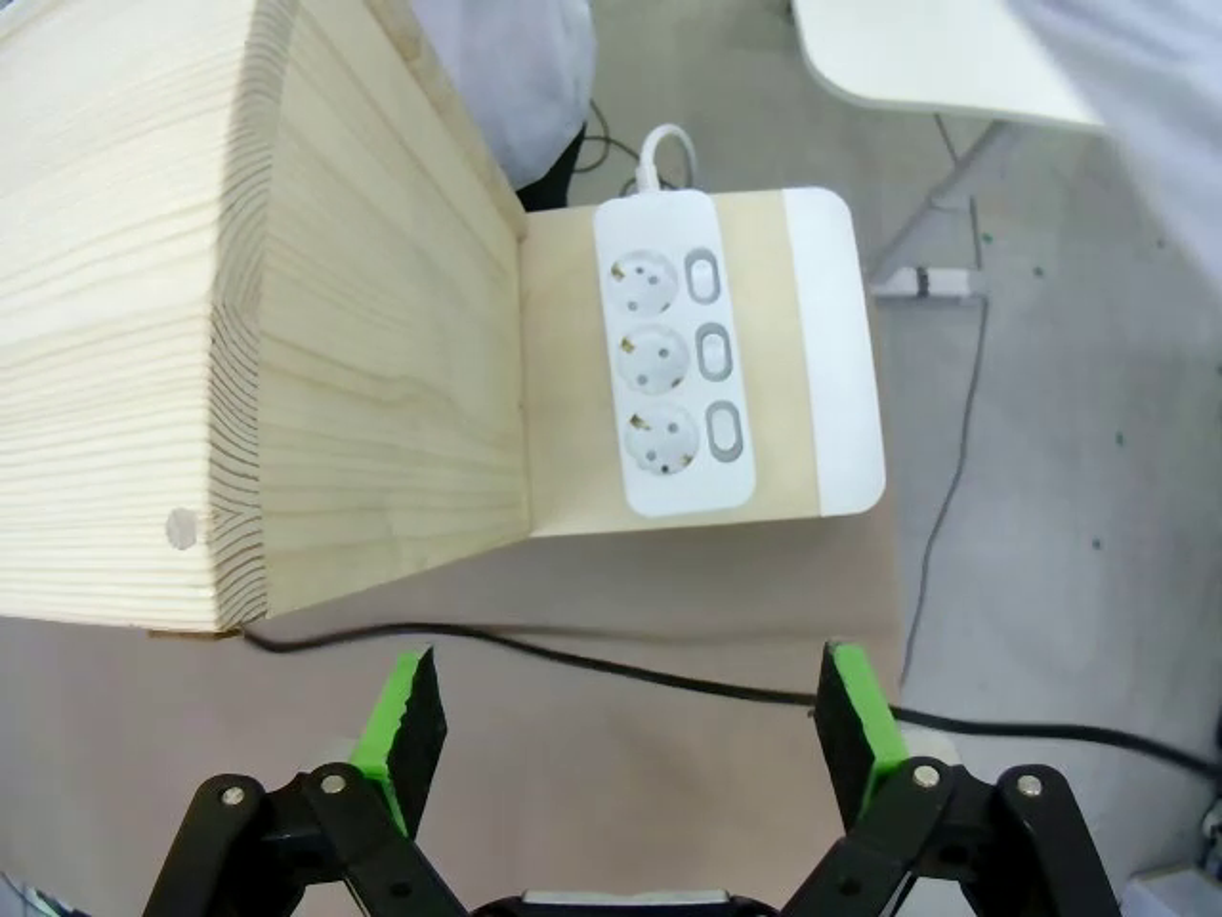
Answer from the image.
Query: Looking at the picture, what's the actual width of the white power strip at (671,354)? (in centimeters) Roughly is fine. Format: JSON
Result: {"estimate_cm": 7}
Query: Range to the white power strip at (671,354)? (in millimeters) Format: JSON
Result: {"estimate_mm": 358}
